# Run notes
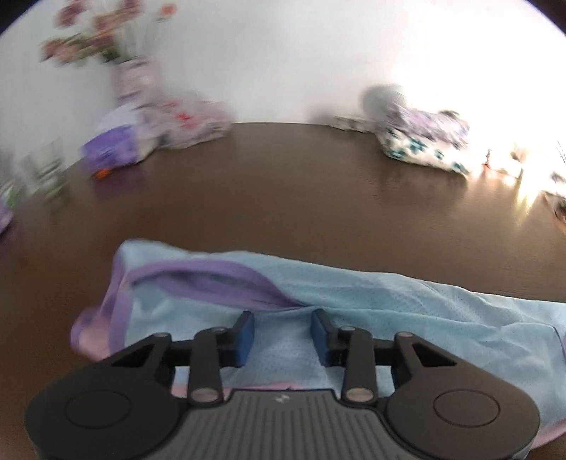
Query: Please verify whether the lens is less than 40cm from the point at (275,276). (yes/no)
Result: Yes.
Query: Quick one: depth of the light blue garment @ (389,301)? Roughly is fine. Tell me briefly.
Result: Estimated at 17cm.
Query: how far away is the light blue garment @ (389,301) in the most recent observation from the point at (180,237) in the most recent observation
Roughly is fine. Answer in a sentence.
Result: The distance is about 19cm.
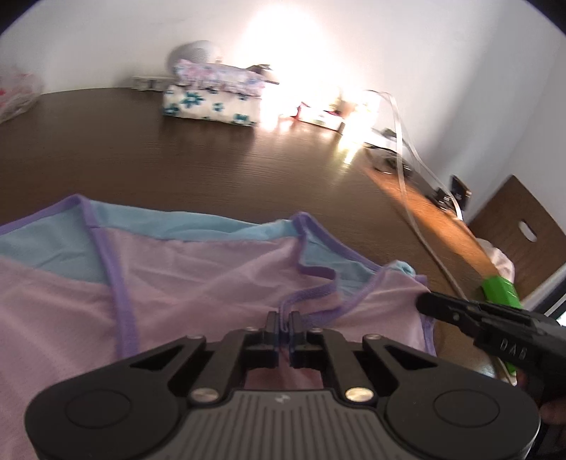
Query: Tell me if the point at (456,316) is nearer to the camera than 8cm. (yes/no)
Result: No.
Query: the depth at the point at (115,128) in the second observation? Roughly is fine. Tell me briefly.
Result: Depth: 29cm.
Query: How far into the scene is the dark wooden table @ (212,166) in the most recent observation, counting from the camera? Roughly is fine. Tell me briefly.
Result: 28cm or so.
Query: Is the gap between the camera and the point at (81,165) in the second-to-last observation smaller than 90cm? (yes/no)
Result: Yes.
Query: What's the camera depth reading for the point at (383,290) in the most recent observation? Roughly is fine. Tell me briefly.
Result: About 21cm.
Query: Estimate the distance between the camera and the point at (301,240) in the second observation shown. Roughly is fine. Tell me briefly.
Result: Roughly 22cm from the viewpoint.
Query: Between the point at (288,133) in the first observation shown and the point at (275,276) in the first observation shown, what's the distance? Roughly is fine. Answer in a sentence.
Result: It's about 43cm.
